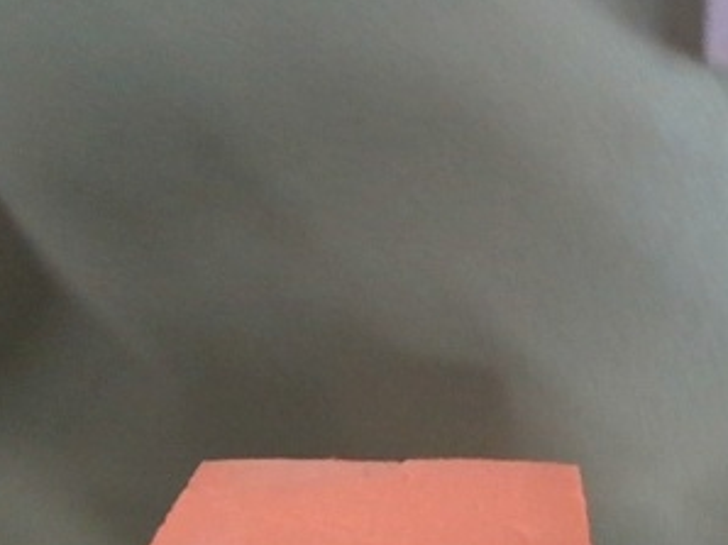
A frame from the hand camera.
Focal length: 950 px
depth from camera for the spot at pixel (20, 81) 21.3 centimetres.
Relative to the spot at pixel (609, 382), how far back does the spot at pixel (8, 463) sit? 3.4 centimetres.
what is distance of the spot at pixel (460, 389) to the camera 20.1 centimetres.
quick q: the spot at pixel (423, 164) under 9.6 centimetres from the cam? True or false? False.
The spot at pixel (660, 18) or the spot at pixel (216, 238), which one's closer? The spot at pixel (660, 18).
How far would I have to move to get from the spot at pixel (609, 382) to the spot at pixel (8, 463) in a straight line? 14.1 centimetres.
